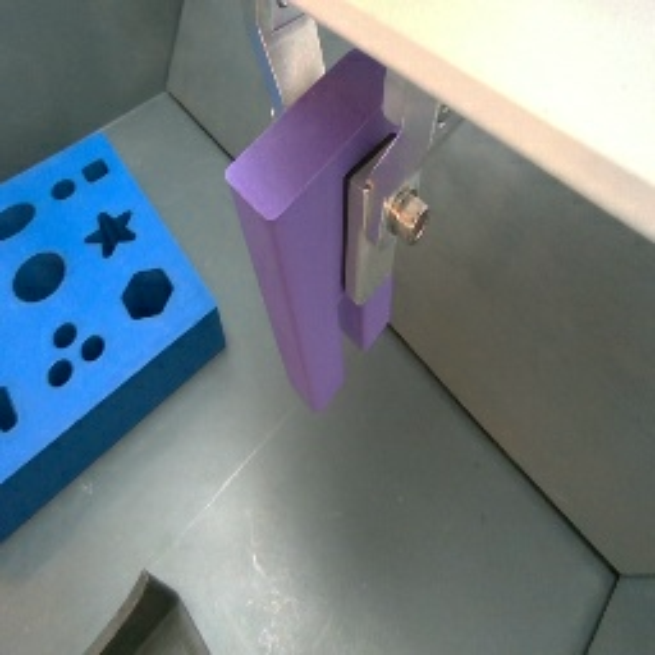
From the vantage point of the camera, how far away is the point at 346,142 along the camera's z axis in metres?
0.12

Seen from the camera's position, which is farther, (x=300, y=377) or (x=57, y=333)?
(x=57, y=333)

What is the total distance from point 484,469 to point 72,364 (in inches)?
13.52

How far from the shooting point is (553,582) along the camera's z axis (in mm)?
305

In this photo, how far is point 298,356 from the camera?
16.3 cm

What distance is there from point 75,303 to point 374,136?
308 millimetres

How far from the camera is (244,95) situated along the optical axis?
470mm

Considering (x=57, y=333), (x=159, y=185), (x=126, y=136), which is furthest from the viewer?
(x=126, y=136)

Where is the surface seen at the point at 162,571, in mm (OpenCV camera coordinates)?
(-118, 138, 298)

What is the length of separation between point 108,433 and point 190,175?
254 millimetres

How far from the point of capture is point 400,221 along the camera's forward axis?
0.12 m

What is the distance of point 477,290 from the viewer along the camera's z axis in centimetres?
34.3

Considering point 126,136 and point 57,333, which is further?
point 126,136

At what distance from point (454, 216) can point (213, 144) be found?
310 mm

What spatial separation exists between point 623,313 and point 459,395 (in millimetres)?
130

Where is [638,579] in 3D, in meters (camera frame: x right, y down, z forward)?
(0.236, 0.140, 0.294)

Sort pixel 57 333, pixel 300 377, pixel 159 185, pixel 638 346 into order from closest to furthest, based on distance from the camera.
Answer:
pixel 300 377 → pixel 638 346 → pixel 57 333 → pixel 159 185

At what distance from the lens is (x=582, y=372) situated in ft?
1.00

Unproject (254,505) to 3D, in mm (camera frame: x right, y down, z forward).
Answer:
(-53, 107, 320)

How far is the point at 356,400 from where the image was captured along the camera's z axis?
14.27 inches

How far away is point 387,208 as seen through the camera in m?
0.12
